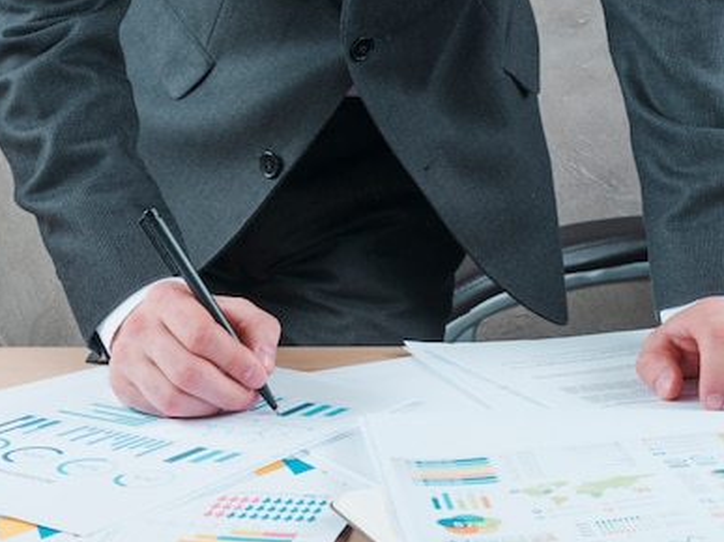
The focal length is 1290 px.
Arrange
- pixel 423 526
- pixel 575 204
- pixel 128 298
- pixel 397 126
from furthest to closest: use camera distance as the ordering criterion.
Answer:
1. pixel 575 204
2. pixel 397 126
3. pixel 128 298
4. pixel 423 526

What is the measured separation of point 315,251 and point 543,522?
0.82 metres

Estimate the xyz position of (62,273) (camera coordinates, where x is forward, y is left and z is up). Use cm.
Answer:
(104, 24, 0)

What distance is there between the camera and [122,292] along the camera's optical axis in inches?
38.7

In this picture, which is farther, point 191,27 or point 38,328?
point 38,328

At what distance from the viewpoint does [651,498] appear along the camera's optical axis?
64cm

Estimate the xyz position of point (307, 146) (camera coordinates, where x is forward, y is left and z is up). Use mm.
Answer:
(1246, 52, 120)

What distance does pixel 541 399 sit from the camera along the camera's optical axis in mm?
881

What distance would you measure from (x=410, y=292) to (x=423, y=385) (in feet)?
1.60

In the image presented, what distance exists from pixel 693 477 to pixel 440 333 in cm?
80

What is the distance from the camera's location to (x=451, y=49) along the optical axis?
1.31 m

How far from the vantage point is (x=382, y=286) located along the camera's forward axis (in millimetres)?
1415

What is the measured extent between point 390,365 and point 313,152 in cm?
40

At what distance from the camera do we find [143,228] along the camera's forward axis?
0.99 m

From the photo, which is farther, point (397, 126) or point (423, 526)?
point (397, 126)

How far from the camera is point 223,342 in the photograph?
2.82ft

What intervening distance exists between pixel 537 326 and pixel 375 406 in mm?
1198

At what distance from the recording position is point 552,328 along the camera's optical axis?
204 centimetres

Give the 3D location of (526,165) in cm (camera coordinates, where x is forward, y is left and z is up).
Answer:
(134, -17, 11)

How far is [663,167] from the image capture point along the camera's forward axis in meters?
1.10

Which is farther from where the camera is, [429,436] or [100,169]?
[100,169]

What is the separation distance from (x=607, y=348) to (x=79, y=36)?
1.69 ft

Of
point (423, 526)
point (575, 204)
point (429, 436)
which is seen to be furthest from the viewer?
point (575, 204)
